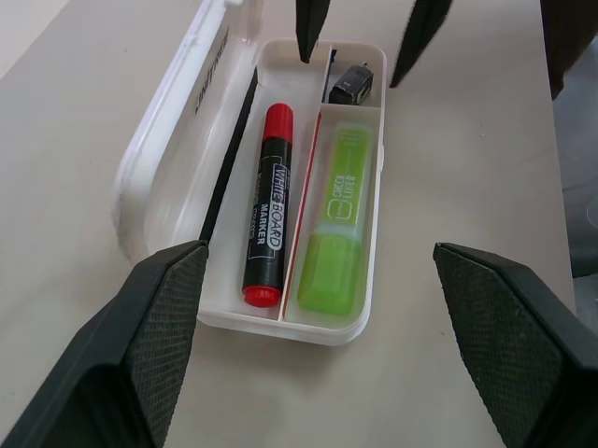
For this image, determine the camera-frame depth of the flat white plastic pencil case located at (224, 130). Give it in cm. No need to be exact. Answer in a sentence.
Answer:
The z-distance from the camera to the flat white plastic pencil case located at (224, 130) is 22 cm.
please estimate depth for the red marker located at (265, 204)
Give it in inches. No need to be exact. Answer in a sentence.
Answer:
The estimated depth of the red marker located at (265, 204) from the camera is 7 in.
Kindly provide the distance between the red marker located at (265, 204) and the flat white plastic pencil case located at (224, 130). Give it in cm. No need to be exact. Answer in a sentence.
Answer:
The Euclidean distance from the red marker located at (265, 204) to the flat white plastic pencil case located at (224, 130) measures 7 cm.
